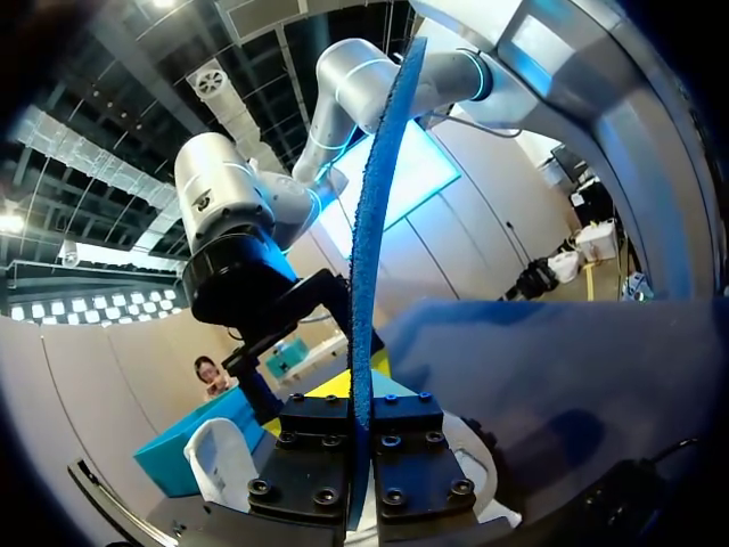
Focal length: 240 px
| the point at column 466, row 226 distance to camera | 6.8 feet |
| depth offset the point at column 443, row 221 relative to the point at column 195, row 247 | 6.3 feet |
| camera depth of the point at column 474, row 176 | 6.7 feet |
